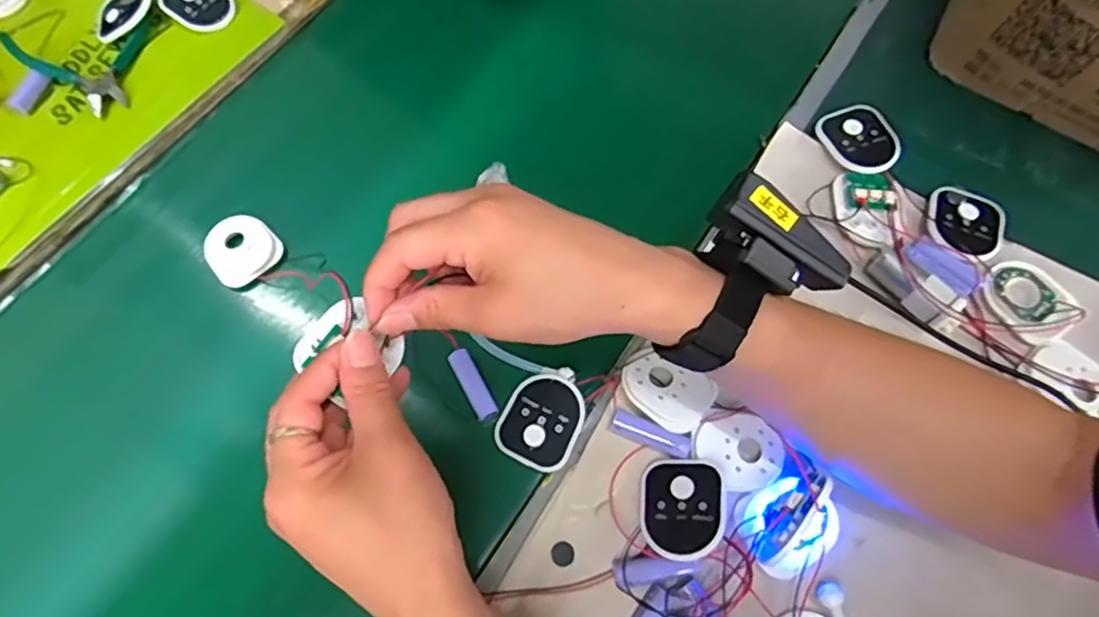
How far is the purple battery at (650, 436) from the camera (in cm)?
38.7
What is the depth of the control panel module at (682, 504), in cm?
36.3
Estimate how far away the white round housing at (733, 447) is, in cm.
37.8
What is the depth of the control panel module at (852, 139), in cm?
45.4
